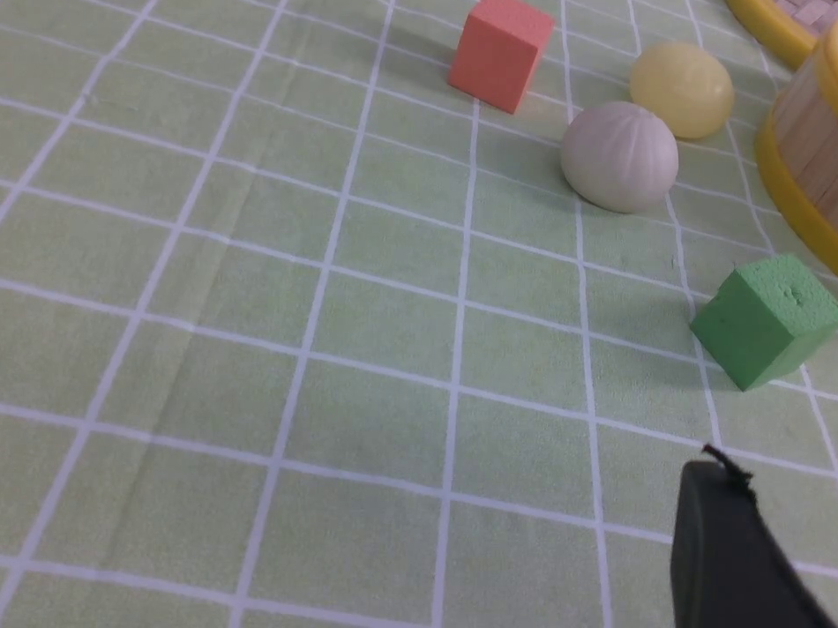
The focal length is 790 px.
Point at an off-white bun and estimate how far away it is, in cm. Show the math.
Position in the image: (619, 144)
Opposite edges: (566, 129), (673, 183)
Size in pixels = sqrt((673 - 566)^2 + (183 - 129)^2) = 120 px
Actual size: about 5.1 cm
Depth = focal length * actual size / size in pixels = 790 * 5.1 / 120 = 33.6 cm
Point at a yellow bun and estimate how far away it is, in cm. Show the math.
Position in the image: (682, 88)
Opposite edges: (642, 53), (725, 122)
Size in pixels = sqrt((725 - 642)^2 + (122 - 53)^2) = 108 px
Actual size: about 5.6 cm
Depth = focal length * actual size / size in pixels = 790 * 5.6 / 108 = 41.0 cm
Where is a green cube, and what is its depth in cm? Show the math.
Position in the image: (772, 316)
Opposite edges: (718, 362), (813, 275)
Size in pixels = sqrt((813 - 718)^2 + (362 - 275)^2) = 129 px
Actual size: about 4.8 cm
Depth = focal length * actual size / size in pixels = 790 * 4.8 / 129 = 29.4 cm
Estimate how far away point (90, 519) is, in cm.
19.0
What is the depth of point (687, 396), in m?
0.29
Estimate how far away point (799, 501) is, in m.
0.27
